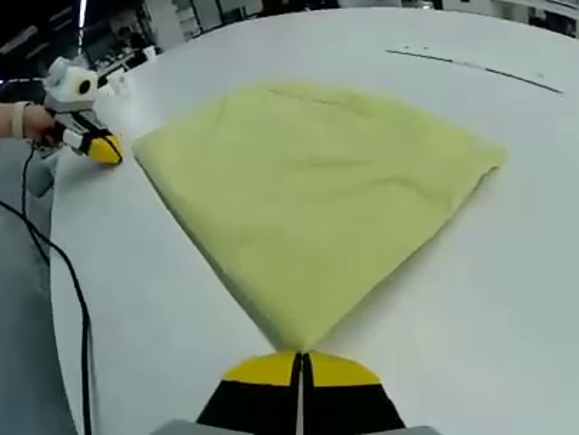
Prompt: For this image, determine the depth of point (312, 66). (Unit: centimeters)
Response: 44.5 cm

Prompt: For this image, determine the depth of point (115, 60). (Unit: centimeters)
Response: 391.1 cm

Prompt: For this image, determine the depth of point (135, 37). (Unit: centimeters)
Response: 415.1 cm

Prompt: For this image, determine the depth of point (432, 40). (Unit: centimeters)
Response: 46.2 cm

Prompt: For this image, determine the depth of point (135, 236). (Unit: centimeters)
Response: 23.0 cm

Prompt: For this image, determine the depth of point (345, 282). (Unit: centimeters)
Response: 14.4 cm

